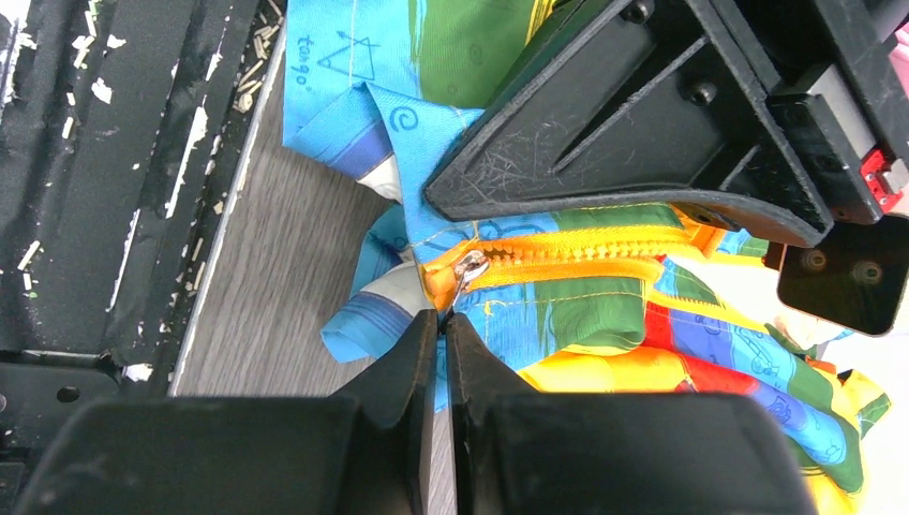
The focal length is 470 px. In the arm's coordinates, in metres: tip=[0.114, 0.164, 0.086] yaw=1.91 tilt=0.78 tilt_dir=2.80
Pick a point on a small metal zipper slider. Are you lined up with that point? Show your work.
Small metal zipper slider: at (472, 265)
Going straight down, the gripper lands at: (392, 287)
Offset right in the image ≈ 0.007 m
Offset up in the image ≈ 0.019 m
Image right, in the arm's axes = (cos(yaw), sin(yaw)) = (cos(1.91), sin(1.91)) = (-0.333, 0.943)
Image up, in the arm's axes = (-sin(yaw), cos(yaw)) = (-0.943, -0.333)
Move = offset right · image right + offset up · image up = 0.007 · (-0.333, 0.943) + 0.019 · (-0.943, -0.333) = (-0.020, 0.000) m
Goal = tip + move = (0.114, 0.164) + (-0.020, 0.000) = (0.094, 0.164) m
Length of the move = √((-0.020)² + 0.000²) = 0.02000 m
Lined up (within 0.02 m)? 0.02000 ≥ 0.02, so no
